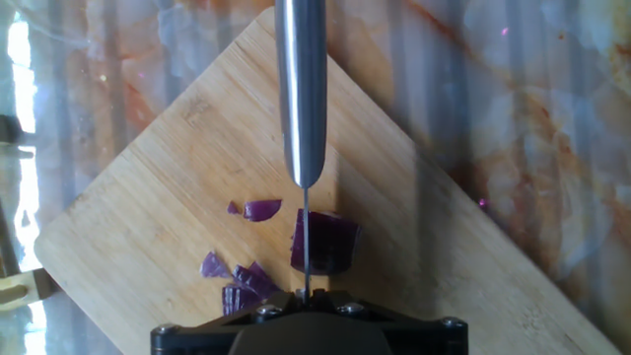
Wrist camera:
1. Does the spot at pixel (247, 35) sit beyond the 10cm mark from the camera? (yes/no)
Yes.
2. In this picture, how far from the camera is the spot at pixel (58, 85)? Use cm. Round it. Just the number.
32
3. I'd like the distance from the camera to the spot at pixel (20, 276). Use cm. Round it. Just the number.
30
4. How far away does the spot at pixel (487, 241) sit from the point where this was shot? Use cm. Round it. Just the number.
29
5. How far does the camera sit from the spot at pixel (436, 23)? Use cm. Round it. Just the number.
31
6. Checking: how far is the spot at pixel (55, 42) from my camera right now? Use cm. Round it. Just the number.
32
7. Please report the distance between the lens and the spot at pixel (225, 100). Use cm. Round it. Just the number.
30
8. Any idea how far the spot at pixel (20, 276) is from the spot at pixel (436, 23)? Use cm. Round it. Just the number.
33
